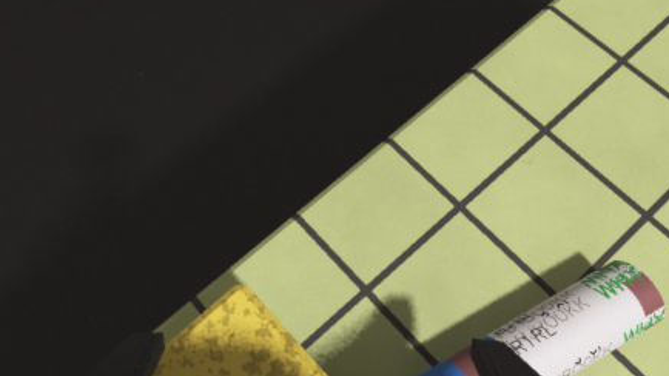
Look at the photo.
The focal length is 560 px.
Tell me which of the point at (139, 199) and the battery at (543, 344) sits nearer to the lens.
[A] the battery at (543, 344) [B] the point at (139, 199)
[A] the battery at (543, 344)
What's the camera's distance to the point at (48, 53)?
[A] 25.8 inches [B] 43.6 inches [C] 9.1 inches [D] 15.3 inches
[B] 43.6 inches
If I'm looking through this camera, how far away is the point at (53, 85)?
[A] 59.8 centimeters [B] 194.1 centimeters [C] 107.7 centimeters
[C] 107.7 centimeters
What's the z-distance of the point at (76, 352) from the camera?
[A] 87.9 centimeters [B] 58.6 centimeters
[A] 87.9 centimeters
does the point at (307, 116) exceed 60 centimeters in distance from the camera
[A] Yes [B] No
[A] Yes
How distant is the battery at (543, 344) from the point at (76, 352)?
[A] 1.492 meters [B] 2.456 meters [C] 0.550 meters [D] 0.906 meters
[D] 0.906 meters
